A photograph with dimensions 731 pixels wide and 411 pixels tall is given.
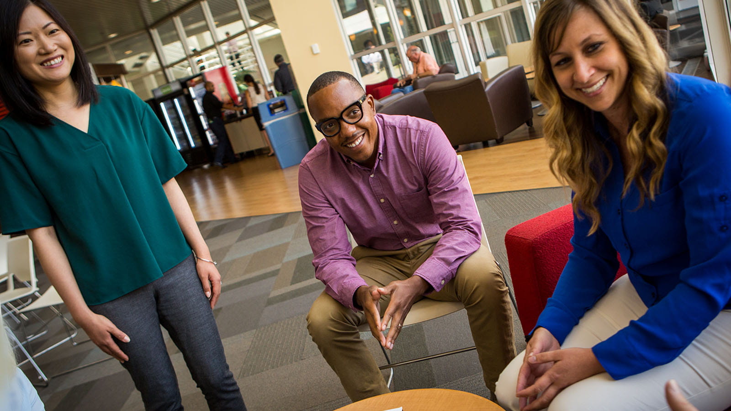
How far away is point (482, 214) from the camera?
389 cm

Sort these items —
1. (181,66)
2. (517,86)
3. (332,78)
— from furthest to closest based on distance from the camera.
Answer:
1. (181,66)
2. (517,86)
3. (332,78)

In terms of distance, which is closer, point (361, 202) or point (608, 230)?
point (608, 230)

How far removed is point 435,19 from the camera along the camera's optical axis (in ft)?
29.4

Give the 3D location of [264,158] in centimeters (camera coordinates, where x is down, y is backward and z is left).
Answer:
(-109, -1212, 236)

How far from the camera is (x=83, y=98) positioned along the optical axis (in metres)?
1.52

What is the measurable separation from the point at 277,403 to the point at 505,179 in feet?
9.82

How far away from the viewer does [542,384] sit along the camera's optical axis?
109cm

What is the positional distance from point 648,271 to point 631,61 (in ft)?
1.55

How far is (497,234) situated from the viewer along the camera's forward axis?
3.45 meters

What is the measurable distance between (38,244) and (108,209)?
21 centimetres

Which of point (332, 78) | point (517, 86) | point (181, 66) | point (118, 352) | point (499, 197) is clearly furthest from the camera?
point (181, 66)

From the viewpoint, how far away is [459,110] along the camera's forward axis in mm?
5871

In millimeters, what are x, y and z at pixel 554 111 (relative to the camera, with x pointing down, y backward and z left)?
(-232, -1280, -467)

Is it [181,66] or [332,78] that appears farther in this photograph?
[181,66]

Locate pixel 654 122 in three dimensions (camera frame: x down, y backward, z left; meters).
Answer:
(-0.18, -1.10, -0.61)

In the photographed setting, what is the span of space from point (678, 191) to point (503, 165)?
405cm

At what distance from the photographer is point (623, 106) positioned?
3.87 feet

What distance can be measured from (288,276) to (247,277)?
524 mm

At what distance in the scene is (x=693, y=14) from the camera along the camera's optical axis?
4.82 metres

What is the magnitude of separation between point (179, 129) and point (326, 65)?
673 centimetres

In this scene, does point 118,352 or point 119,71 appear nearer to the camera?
point 118,352

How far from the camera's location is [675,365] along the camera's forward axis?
1.02 m
